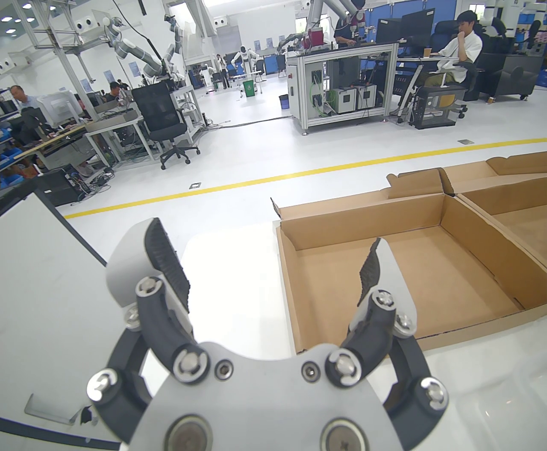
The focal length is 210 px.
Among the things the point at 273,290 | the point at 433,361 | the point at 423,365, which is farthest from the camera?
the point at 273,290

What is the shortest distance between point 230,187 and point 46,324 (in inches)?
72.56

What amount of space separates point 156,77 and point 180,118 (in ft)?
2.832

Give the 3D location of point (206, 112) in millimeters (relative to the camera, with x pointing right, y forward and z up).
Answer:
(-1342, 4487, 2578)

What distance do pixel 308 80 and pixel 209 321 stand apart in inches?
120.06

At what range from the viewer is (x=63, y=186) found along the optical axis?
2.505m

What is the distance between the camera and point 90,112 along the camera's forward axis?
308.0 centimetres

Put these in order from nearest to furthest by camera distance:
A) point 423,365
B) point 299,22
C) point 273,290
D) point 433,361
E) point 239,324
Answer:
1. point 423,365
2. point 433,361
3. point 239,324
4. point 273,290
5. point 299,22

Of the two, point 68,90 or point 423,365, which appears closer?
point 423,365

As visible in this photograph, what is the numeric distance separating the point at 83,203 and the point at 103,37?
2.640m

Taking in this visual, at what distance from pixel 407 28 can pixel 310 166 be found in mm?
2088

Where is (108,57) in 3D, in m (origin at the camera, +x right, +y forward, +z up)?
(-2.776, 3.278, 2.993)

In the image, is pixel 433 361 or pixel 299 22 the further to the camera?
pixel 299 22

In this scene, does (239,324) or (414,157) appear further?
(414,157)

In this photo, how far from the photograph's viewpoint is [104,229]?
76.40 inches

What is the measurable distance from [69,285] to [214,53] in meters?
7.058

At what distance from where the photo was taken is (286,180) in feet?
6.632

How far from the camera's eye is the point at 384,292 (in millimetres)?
80

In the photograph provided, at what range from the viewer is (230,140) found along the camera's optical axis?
3.193 meters

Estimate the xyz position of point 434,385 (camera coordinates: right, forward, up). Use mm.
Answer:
(54, 61, -51)

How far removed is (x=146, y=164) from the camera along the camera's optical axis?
10.142ft

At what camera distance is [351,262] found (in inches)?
14.09

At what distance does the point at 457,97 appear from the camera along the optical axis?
236.0 centimetres
